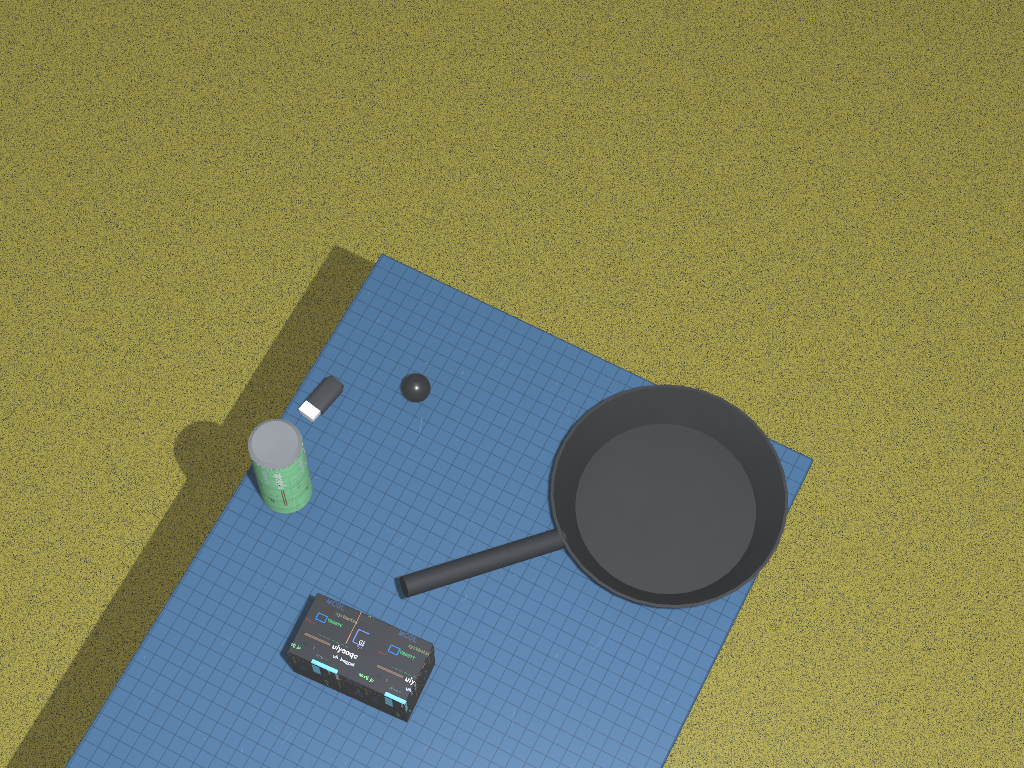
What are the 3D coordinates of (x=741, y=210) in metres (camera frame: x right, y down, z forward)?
(0.358, -0.270, 3.059)

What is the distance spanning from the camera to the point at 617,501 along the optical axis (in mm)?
2018

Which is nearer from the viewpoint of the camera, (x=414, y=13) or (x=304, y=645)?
(x=304, y=645)

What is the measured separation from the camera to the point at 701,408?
2.035 meters

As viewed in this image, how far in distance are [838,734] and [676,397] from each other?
0.891m

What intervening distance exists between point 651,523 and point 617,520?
35mm

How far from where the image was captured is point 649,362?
2.953m

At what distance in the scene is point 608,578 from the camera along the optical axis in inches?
77.47

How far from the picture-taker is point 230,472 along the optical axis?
2.870 metres

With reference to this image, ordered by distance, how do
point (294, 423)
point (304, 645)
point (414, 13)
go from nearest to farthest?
point (304, 645) < point (294, 423) < point (414, 13)

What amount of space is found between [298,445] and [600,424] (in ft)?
1.068

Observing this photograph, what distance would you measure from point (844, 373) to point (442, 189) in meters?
0.683

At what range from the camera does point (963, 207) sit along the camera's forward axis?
120.80 inches

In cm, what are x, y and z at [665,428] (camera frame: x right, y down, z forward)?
(16.0, 4.7, 205.2)

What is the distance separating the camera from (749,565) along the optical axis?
1.969 m

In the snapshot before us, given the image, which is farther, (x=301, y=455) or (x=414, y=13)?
(x=414, y=13)

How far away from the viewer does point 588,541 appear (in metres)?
2.000
